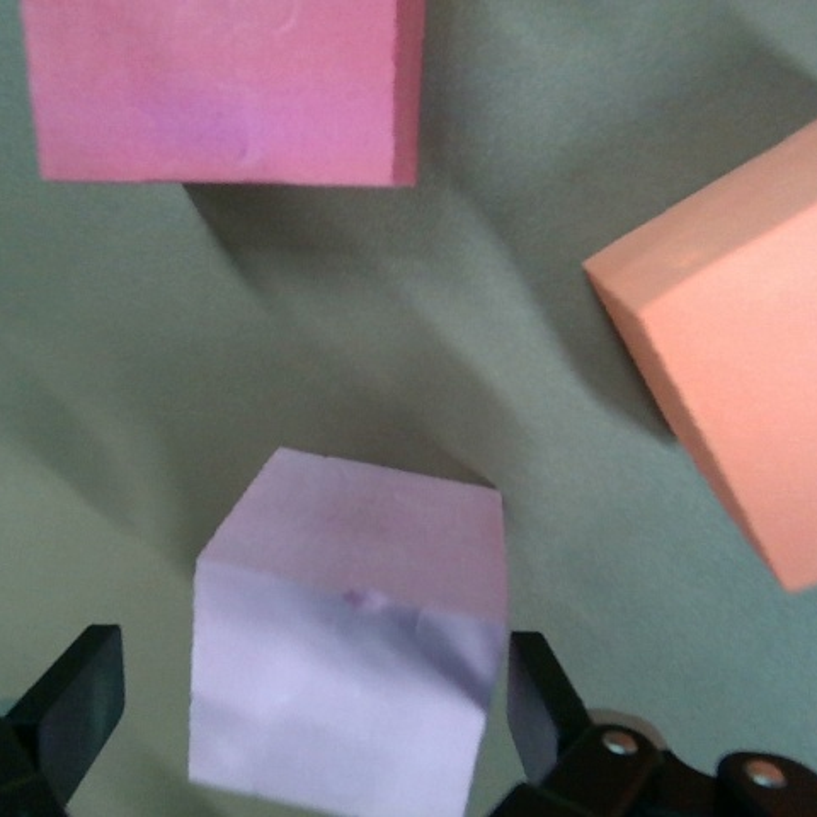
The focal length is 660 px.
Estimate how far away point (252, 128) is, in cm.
10.1
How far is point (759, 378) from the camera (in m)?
0.10
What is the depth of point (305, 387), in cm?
17.7
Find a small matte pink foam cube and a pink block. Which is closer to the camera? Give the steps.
Small matte pink foam cube: at (349, 603), depth ~ 12.5 cm
Pink block: at (751, 298), depth ~ 9.9 cm
Compare the depths: 9.9 < 12.5
Closer: pink block
